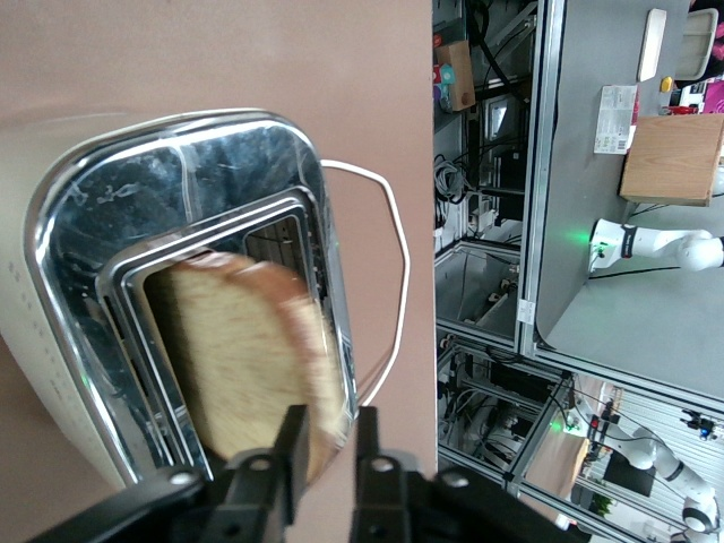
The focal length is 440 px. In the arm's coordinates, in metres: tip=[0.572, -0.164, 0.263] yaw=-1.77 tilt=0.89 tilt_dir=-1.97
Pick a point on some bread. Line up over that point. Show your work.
Bread: at (242, 327)
Going straight down, the gripper lands at: (326, 427)
Error right in the picture ~ -0.002 m
Error up in the picture ~ 0.030 m
Picture right, in the arm's axes = (cos(yaw), sin(yaw)) = (cos(-1.77), sin(-1.77)) = (-0.198, -0.980)
Picture up, in the arm's axes = (-sin(yaw), cos(yaw)) = (0.980, -0.198)
Move = error right * picture right + error up * picture up = -0.002 * (-0.198, -0.980) + 0.030 * (0.980, -0.198) = (0.030, -0.004) m
Goal = tip + move = (0.572, -0.164) + (0.030, -0.004) = (0.602, -0.168) m
Distance to move = sqrt(0.030**2 + (-0.004)**2) = 0.030 m
Lined up before moving (within 0.02 m)? 0.030 >= 0.02, so no
